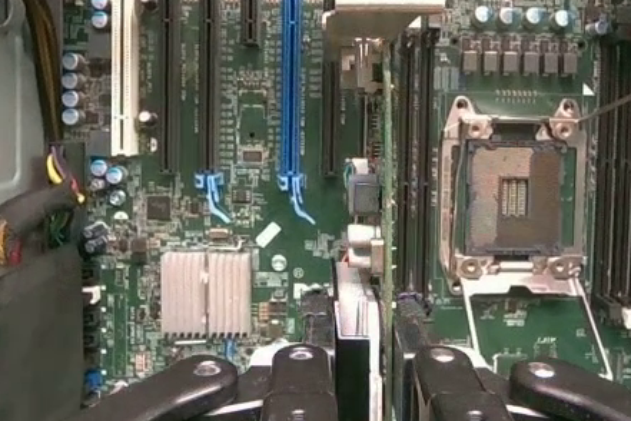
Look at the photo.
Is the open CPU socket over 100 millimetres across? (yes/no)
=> No
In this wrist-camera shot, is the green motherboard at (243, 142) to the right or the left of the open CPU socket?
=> Left
